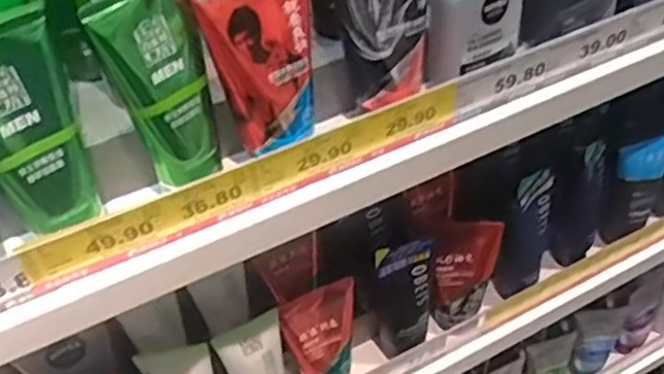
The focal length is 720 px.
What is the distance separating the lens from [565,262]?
0.796 meters

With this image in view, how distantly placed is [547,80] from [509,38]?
0.159 ft

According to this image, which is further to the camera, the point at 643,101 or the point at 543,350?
the point at 543,350

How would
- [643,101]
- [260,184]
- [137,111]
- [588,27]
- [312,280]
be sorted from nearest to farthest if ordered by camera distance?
[137,111]
[260,184]
[588,27]
[312,280]
[643,101]

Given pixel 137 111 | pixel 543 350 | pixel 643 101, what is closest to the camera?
pixel 137 111

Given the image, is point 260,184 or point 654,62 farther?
point 654,62

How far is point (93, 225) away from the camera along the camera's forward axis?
0.428 m

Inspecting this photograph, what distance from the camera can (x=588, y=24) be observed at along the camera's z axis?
54.6 centimetres

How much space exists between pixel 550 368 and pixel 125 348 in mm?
584

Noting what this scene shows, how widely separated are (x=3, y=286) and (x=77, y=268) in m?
0.041

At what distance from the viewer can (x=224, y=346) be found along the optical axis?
59.2 centimetres

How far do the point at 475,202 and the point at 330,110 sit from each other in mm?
248

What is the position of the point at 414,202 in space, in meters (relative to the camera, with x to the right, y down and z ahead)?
(0.078, 0.015, 0.673)

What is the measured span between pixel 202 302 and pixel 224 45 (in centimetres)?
28.1

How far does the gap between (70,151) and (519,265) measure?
473mm

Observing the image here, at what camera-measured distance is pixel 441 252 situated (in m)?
0.689

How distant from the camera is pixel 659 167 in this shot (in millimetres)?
744

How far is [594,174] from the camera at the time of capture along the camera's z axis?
2.333 ft

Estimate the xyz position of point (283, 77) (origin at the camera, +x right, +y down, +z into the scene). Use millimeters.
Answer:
(-29, -66, 448)

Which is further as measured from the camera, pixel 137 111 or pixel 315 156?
pixel 315 156

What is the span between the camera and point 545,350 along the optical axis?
0.923 metres

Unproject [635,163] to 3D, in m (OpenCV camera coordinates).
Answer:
(0.313, -0.024, 0.730)

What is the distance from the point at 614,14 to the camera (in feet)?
1.795
